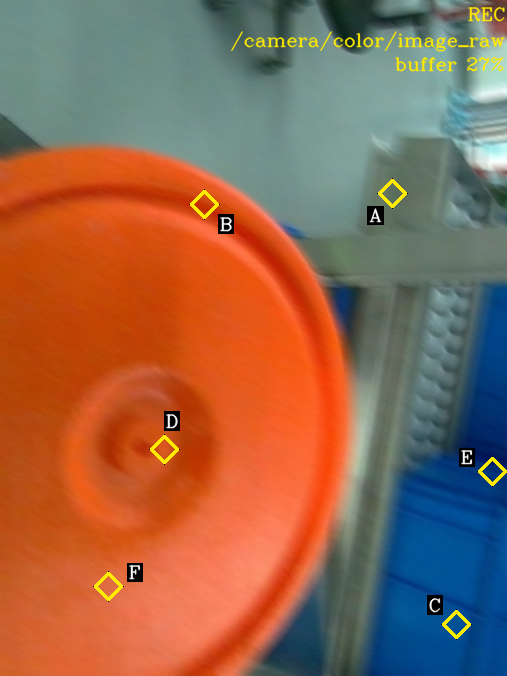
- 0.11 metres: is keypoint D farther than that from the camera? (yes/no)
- No.
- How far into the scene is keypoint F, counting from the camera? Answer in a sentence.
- Seen from the camera, keypoint F lies at a depth of 0.077 metres.
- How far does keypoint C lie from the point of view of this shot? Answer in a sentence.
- By my estimate, keypoint C is 0.774 metres from the camera.
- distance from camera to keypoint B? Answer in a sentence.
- The depth at keypoint B is 0.081 metres.
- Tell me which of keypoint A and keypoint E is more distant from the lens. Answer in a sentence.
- Depth comparison of keypoint A and keypoint E: the farther is keypoint E.
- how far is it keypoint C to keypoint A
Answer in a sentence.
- The distance separating keypoint C and keypoint A is roughly 0.584 metres.
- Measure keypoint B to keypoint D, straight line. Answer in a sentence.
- The estimated distance from keypoint D to keypoint B is 0.035 metres.
